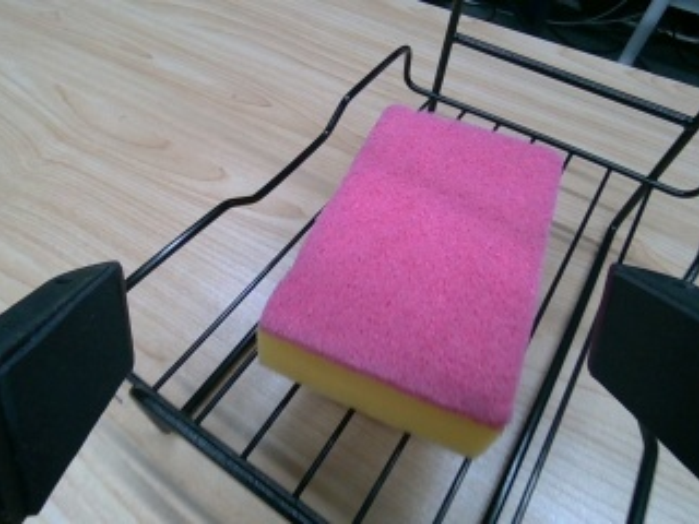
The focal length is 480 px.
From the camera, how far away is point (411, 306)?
0.132m

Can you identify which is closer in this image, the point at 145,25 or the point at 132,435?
the point at 132,435

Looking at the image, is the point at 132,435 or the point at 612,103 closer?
the point at 132,435

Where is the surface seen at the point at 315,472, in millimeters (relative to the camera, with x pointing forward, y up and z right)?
(164, -73, -12)

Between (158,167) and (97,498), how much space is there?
162 millimetres

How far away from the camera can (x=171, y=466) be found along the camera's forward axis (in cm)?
16.1

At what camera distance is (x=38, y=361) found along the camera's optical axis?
0.060 m

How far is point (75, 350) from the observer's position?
0.068 m

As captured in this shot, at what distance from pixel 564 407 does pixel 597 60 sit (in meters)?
0.263

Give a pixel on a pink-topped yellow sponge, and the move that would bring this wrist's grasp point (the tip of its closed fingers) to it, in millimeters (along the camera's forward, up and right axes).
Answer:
(427, 267), offset (28, 5, 21)

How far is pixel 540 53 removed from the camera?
1.107 ft

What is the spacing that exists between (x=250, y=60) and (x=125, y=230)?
0.511ft

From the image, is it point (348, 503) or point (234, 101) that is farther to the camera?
point (234, 101)

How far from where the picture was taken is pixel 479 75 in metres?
0.320

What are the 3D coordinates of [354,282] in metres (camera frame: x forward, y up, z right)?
(0.135, -0.006, 0.001)

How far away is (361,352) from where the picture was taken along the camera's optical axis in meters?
0.124

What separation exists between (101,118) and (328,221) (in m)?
0.197

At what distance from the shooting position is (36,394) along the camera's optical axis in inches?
2.33

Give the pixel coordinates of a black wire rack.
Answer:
[295, 186]
